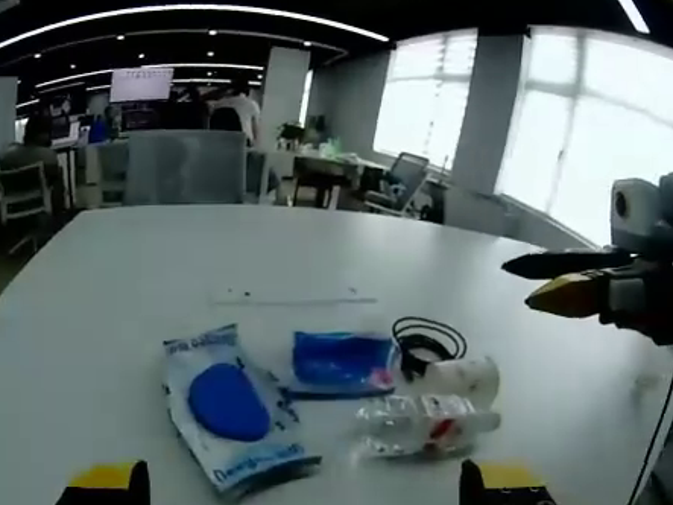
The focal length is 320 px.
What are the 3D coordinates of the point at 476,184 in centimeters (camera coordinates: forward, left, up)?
(279.2, -129.9, 67.6)

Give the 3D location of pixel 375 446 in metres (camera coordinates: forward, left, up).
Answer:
(0.289, -0.044, -0.198)

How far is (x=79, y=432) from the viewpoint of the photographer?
22.1 centimetres

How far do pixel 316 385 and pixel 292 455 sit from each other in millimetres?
108

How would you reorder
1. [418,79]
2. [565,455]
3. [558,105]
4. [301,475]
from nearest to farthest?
[301,475] < [565,455] < [558,105] < [418,79]

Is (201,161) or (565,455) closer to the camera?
(565,455)

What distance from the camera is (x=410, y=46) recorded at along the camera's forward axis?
3.676 m

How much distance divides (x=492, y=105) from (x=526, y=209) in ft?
3.498

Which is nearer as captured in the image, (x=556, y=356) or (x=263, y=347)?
(x=263, y=347)

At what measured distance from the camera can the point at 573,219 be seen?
1884 millimetres

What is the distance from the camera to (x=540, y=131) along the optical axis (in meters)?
2.141

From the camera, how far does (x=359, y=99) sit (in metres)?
4.850

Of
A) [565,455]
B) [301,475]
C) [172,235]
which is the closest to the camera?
[301,475]

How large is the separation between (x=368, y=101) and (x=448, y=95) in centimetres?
176.3

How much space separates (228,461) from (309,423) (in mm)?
99

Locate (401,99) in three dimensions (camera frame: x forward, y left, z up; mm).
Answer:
(3953, -877, 2088)

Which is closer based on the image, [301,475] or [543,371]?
[301,475]

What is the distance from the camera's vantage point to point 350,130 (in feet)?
16.799

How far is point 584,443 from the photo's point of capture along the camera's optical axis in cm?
30.0

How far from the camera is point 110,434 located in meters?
0.234

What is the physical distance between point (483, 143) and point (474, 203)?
0.891m

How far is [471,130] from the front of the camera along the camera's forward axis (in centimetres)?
281.7

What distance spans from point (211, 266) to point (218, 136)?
73.5cm
